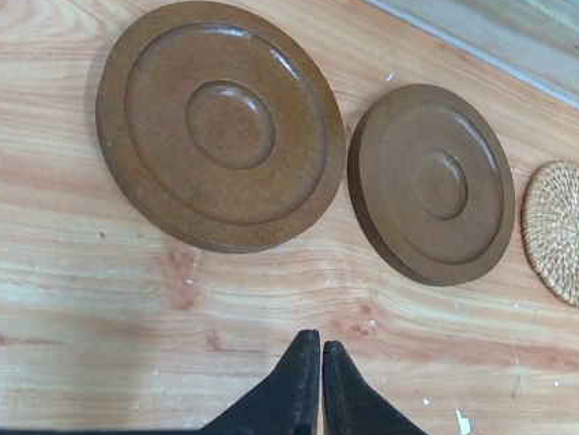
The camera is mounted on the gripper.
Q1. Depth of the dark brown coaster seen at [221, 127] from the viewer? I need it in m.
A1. 0.227 metres

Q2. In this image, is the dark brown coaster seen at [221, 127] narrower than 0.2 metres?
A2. Yes

